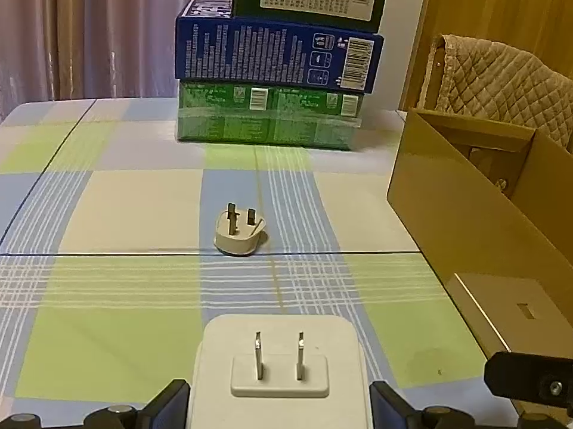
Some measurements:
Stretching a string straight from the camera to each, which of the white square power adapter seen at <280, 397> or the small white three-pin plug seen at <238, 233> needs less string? the white square power adapter
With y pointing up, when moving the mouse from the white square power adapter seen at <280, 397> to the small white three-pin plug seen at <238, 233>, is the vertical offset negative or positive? positive
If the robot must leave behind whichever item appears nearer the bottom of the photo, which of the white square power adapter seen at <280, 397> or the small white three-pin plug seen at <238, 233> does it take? the small white three-pin plug
